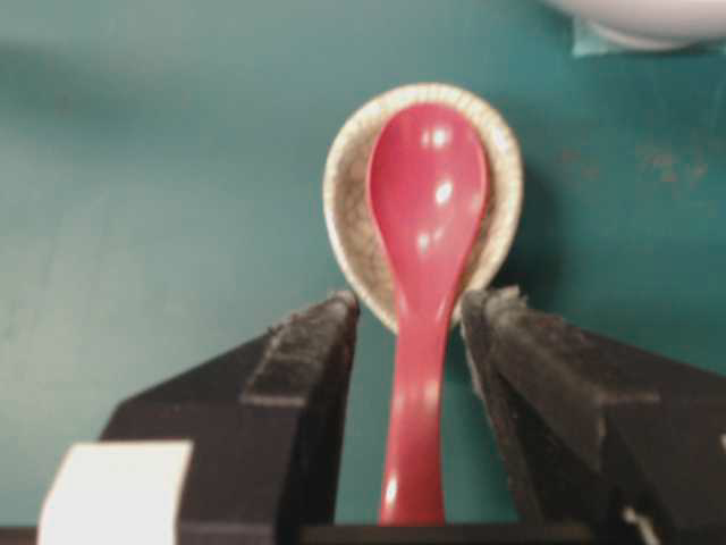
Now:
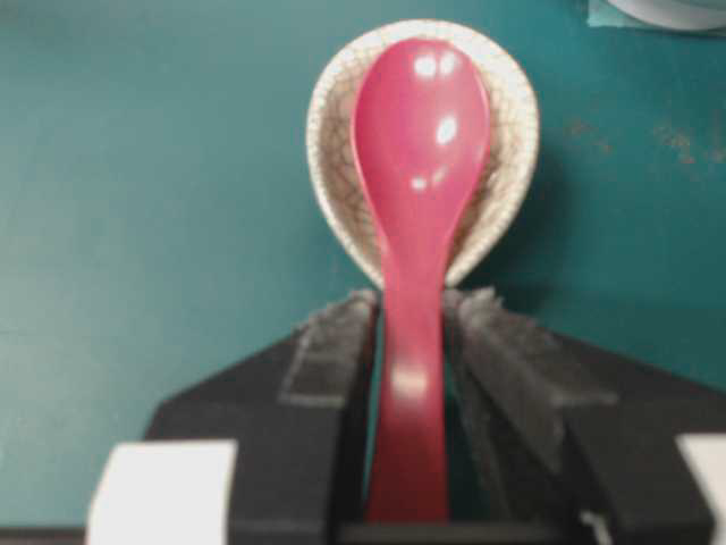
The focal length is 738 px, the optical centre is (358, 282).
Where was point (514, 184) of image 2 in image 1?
[503, 229]
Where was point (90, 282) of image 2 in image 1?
[161, 339]
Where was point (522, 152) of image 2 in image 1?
[508, 200]
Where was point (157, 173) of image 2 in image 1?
[206, 238]
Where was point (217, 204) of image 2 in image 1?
[258, 261]
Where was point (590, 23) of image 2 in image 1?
[575, 53]
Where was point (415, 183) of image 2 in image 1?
[420, 237]
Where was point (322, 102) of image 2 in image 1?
[335, 172]
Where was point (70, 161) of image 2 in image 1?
[135, 235]
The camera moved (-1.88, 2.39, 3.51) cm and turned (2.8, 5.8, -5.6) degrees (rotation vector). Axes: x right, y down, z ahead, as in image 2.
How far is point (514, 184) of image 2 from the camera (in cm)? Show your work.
In image 1: (503, 229)
Lens distortion: small
Without the rotation = (503, 229) rotated by (-2.8, -5.8, 5.6) degrees = (429, 276)
Parallax in y = 276 − 184 = 92 px
Pixels from centre = 276 − 282 = -6 px
Depth = (focal length × move down − pixels from centre × move ahead) / parallax = (738 × 2.39 − (-6) × 3.51) / 92 = (1763.82 − (-21.06)) / 92 = 1784.88 / 92 = 19.4 cm
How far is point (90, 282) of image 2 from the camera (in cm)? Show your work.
In image 1: (161, 339)
Lens distortion: small
Without the rotation = (161, 339) rotated by (-2.8, -5.8, 5.6) degrees = (71, 354)
Parallax in y = 354 − 282 = 72 px
Pixels from centre = 354 − 282 = 72 px
Depth = (focal length × move down − pixels from centre × move ahead) / parallax = (738 × 2.39 − 72 × 3.51) / 72 = (1763.82 − 252.72) / 72 = 1511.1 / 72 = 21.0 cm
